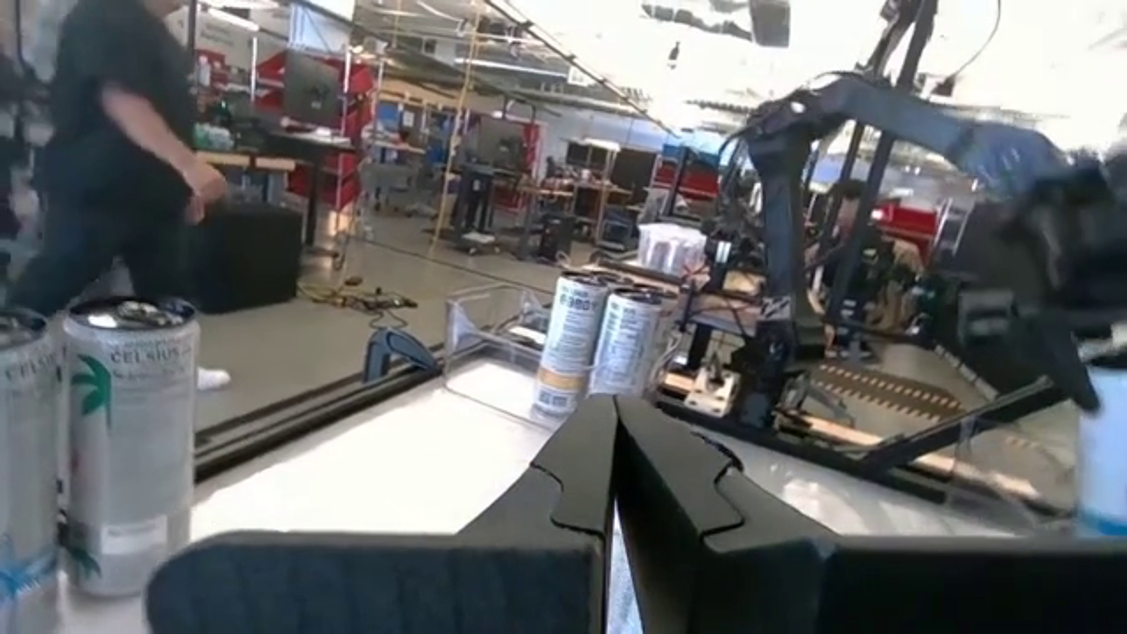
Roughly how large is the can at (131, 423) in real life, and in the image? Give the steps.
Actual size ≈ 16.4 cm
Edges: (131, 298), (131, 594)
Size in pixels = 594 - 298 = 296 px
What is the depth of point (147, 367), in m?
0.278
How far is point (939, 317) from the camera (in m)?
1.804
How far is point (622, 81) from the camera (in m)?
4.593
